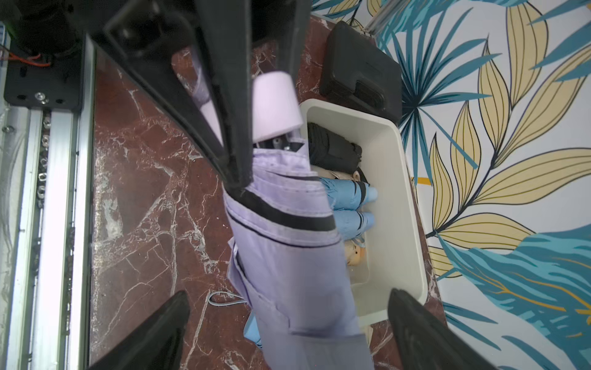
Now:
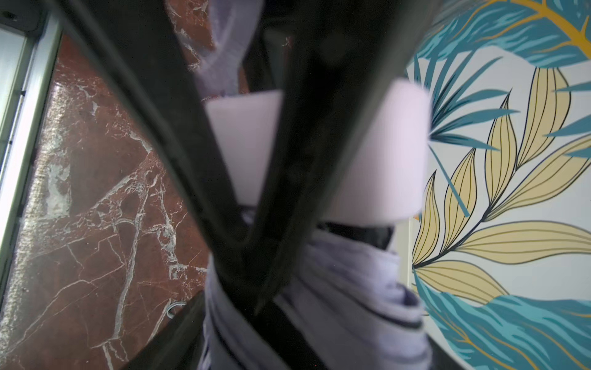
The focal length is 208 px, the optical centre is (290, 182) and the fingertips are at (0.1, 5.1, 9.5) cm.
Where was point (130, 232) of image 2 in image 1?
[168, 240]
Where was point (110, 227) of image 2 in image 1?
[153, 239]
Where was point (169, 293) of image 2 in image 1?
[207, 285]
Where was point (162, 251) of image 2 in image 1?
[195, 252]
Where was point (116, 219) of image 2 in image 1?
[156, 232]
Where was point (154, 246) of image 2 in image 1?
[189, 249]
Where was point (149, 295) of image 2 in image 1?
[192, 289]
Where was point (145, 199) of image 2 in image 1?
[175, 213]
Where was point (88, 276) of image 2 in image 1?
[144, 279]
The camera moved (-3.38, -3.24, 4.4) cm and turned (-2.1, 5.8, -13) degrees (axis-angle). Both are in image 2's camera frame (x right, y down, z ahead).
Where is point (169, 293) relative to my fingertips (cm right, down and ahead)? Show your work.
Match in image 1: (207, 285)
Lens distortion: small
With the camera's turn undone = (207, 285) rotated by (2.1, -5.8, 13) degrees = (162, 257)
Disparity in y = 257 - 293 = -36 px
Pixels from centre = 257 - 182 = 75 px
Depth = (focal length · move down - pixels from centre · move ahead) / disparity = (208 · (-3.24) - 75 · 4.4) / (-36) = (-673.92 - 330) / (-36) = -1003.92 / (-36) = 27.9 cm
Right of the camera ≈ -16.3 cm
Down from the camera ≈ 13.9 cm
From the fingertips = (right, down, depth) - fingertips = (-16.3, 13.9, 27.9) - (0.1, 5.1, 9.5) = (-16.4, 8.8, 18.4) cm
Would the fingertips close on that exact spot? no
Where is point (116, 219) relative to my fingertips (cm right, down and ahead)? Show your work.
Match in image 1: (156, 232)
Lens distortion: small, but non-square pixels can throw off triangulation
Depth ≈ 24.6 cm
Right of the camera ≈ -20.6 cm
Down from the camera ≈ 4.1 cm
From the fingertips = (right, down, depth) - fingertips = (-20.6, 4.1, 24.6) - (0.1, 5.1, 9.5) = (-20.7, -1.0, 15.1) cm
Would the fingertips close on that exact spot? no
